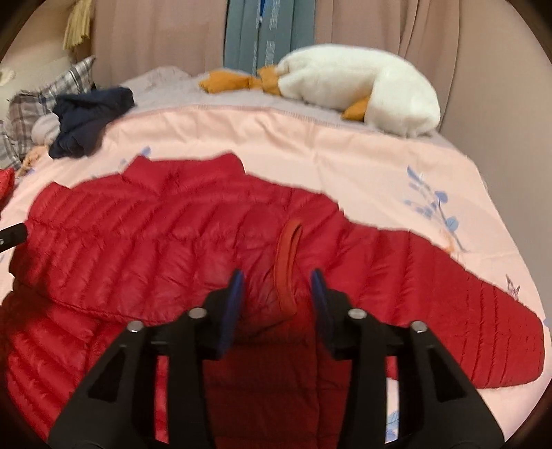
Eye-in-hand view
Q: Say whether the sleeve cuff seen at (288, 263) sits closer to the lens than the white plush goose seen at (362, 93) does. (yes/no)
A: Yes.
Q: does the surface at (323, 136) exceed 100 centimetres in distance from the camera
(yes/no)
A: No.
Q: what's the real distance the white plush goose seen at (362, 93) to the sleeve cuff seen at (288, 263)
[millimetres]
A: 479
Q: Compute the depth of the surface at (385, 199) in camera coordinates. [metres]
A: 0.305
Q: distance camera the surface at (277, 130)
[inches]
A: 15.3
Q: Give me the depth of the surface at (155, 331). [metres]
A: 0.067
